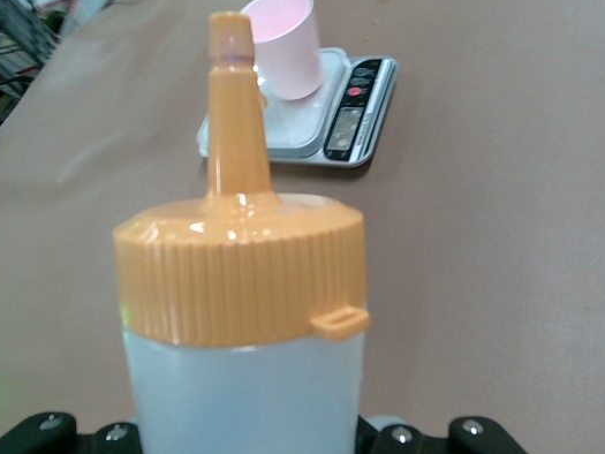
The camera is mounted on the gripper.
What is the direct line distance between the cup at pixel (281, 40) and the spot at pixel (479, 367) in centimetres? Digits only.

31.2

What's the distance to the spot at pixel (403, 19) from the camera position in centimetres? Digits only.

53.4

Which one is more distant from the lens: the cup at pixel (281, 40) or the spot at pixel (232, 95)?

cup at pixel (281, 40)

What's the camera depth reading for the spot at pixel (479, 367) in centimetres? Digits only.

31.6

